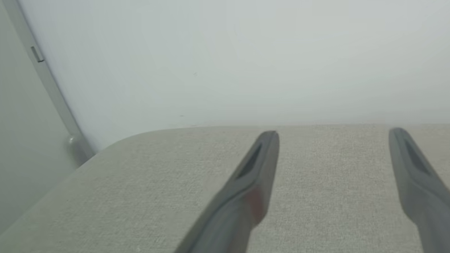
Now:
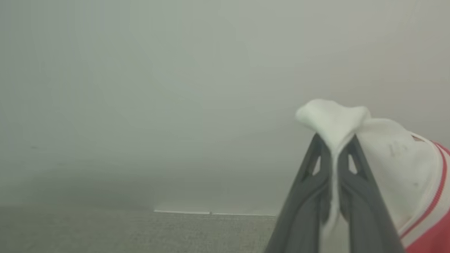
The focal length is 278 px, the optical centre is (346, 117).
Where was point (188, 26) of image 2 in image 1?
[250, 43]
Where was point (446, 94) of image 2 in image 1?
[397, 55]
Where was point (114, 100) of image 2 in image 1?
[214, 91]
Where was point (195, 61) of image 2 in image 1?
[254, 61]
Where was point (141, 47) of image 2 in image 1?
[226, 59]
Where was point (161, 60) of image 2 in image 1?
[237, 64]
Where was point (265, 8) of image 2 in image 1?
[286, 25]
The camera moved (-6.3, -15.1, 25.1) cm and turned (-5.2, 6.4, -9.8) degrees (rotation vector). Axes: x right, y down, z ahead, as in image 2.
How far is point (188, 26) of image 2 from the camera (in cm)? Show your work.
Same point in image 1: (250, 43)
Lens distortion: small
Without the rotation = (250, 43) rotated by (5.2, -6.4, 9.8) degrees = (228, -8)
Shift in x = 228 - 188 = 40 px
Pixels from centre = 228 - 346 = -118 px
Depth = (focal length × move right - pixels from centre × move ahead) / shift = (278 × (-6.3) - (-118) × 25.1) / 40 = (-1751.4 - (-2961.8)) / 40 = 1210.4 / 40 = 30.3 cm
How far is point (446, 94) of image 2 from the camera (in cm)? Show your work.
Same point in image 1: (397, 55)
Lens distortion: small
Without the rotation = (397, 55) rotated by (5.2, -6.4, 9.8) degrees = (378, 36)
Shift in x = 378 - 446 = -68 px
Pixels from centre = 378 - 346 = 32 px
Depth = (focal length × move right - pixels from centre × move ahead) / shift = (278 × (-6.3) - 32 × 25.1) / (-68) = (-1751.4 - 803.2) / (-68) = -2554.6 / (-68) = 37.6 cm
